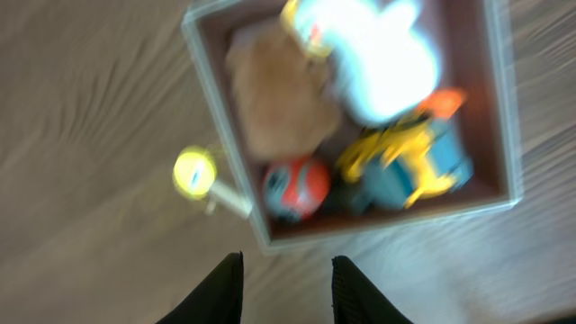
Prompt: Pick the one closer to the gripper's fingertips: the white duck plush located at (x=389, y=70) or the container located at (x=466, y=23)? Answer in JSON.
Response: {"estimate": "white duck plush"}

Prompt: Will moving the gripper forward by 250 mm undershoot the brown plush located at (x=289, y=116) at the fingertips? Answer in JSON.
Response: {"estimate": false}

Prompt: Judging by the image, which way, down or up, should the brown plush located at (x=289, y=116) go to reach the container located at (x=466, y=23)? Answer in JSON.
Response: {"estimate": "up"}

